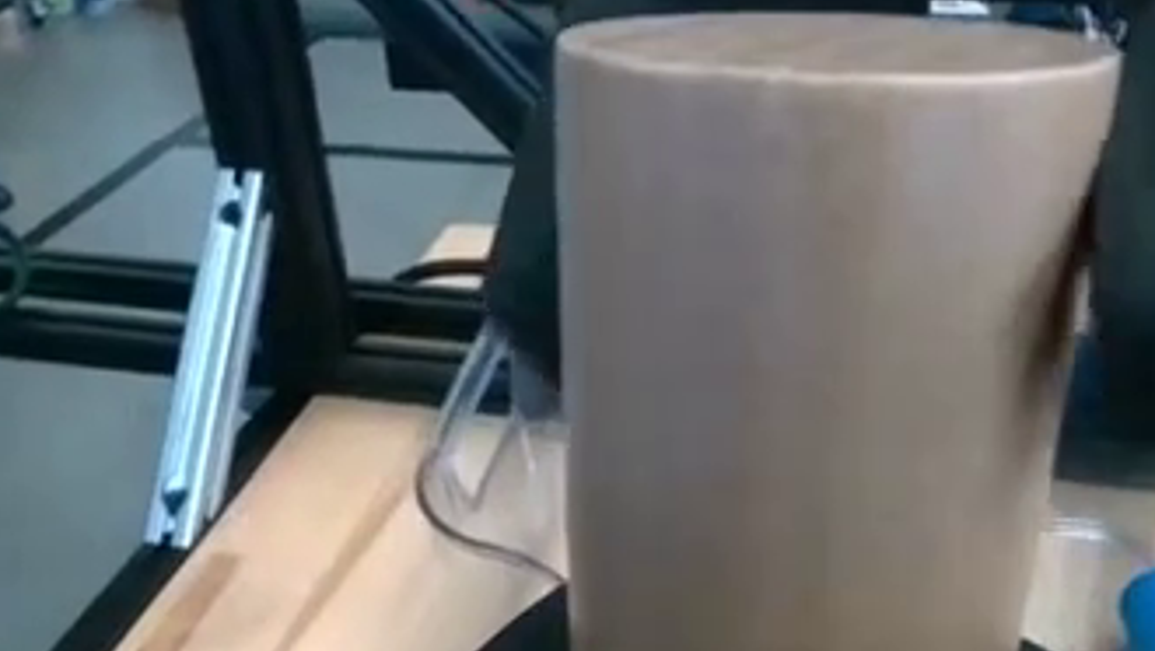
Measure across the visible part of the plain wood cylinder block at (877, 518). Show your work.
Physical size: about 3.0 cm
Opposite edges: (568, 518), (1044, 518)
Size in the image = 1044 - 568 = 476 px
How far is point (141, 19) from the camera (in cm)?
375.9
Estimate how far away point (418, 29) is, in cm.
41.2
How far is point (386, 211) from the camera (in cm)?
246.9
